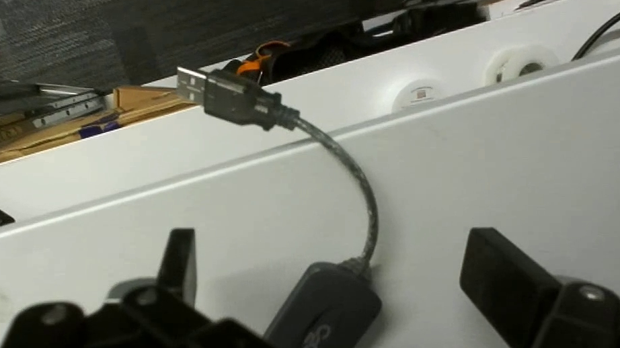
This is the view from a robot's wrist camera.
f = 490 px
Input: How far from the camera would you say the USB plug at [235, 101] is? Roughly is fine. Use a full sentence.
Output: The USB plug at [235, 101] appears at a camera distance of 18 centimeters.
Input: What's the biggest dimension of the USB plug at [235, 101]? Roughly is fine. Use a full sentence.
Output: At its longest, the USB plug at [235, 101] measures roughly 5 centimeters.
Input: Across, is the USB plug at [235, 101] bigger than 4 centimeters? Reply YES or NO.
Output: NO.
